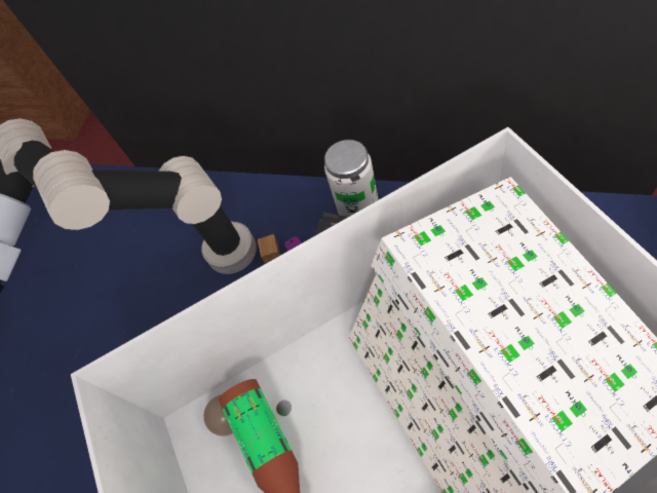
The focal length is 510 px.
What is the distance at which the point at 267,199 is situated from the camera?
3.085ft

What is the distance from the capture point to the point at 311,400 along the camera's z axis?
2.406ft

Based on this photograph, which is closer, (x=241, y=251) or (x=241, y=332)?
(x=241, y=332)

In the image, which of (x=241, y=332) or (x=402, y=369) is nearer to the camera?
(x=402, y=369)

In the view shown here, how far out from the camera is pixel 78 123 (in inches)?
97.69

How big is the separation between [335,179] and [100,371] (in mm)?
415

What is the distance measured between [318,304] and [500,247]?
11.44 inches

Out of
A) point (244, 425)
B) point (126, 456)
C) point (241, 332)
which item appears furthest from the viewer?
point (241, 332)

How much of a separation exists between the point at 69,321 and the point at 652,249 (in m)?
0.94

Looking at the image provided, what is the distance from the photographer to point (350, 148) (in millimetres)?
782

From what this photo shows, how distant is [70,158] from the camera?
2.041 feet

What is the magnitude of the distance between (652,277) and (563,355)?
0.477 ft

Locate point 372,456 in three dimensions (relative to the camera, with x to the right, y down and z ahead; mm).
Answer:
(58, 279, 680)

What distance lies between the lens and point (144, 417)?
697 millimetres

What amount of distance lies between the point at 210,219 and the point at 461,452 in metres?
0.47

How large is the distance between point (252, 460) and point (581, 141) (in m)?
0.89

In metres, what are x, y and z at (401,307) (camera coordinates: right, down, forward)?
(0.079, 0.065, 0.547)

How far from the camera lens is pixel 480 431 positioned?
532 mm

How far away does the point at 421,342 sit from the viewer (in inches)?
23.20

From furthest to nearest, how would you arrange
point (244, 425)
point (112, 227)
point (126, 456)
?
1. point (112, 227)
2. point (244, 425)
3. point (126, 456)

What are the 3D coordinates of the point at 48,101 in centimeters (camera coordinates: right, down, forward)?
(-125.9, -65.4, 230.0)

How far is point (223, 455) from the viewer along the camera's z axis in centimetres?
71.7

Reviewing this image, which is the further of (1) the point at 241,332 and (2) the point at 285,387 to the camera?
(2) the point at 285,387
